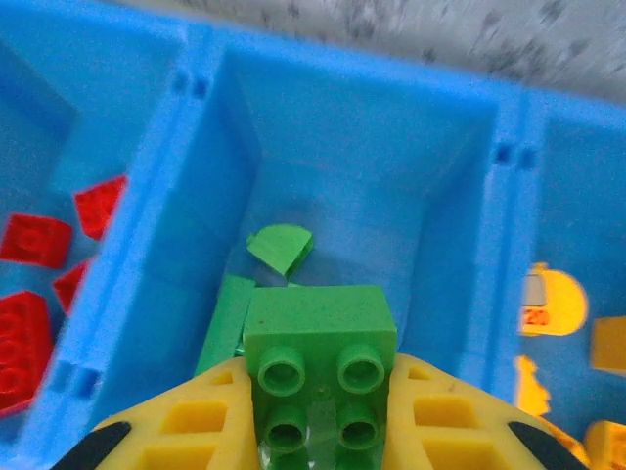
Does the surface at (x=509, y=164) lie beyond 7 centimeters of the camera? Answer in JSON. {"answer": true}
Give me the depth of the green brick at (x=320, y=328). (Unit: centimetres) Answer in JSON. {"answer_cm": 8}
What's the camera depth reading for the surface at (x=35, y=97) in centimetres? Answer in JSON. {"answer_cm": 26}
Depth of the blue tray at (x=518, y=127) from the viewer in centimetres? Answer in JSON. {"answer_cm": 17}
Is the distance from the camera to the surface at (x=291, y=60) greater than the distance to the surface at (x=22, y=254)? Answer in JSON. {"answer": false}
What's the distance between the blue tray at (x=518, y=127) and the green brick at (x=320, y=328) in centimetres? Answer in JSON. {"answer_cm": 14}
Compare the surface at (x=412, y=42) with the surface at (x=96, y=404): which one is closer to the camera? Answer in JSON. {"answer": "surface at (x=96, y=404)"}
